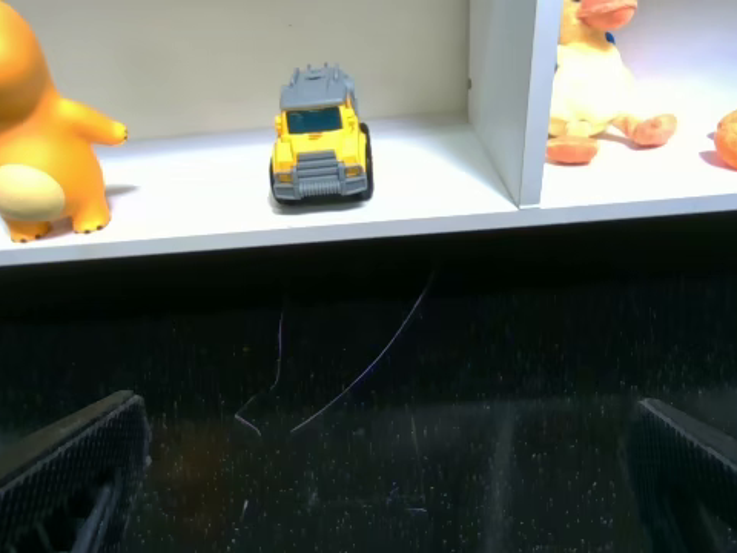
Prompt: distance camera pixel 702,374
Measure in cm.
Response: I'd estimate 30.5 cm.

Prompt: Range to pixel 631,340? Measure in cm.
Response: It's about 33.4 cm away.

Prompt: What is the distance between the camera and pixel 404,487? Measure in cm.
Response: It's roughly 25.6 cm from the lens.

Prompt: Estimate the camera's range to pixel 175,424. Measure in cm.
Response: Roughly 30.0 cm.

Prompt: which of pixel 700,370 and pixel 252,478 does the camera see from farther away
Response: The more distant is pixel 700,370.

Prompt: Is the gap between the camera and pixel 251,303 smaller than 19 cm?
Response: no

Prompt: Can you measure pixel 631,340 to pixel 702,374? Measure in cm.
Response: Somewhere around 4.3 cm.

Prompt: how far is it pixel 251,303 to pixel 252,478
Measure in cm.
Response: Looks like 16.1 cm.

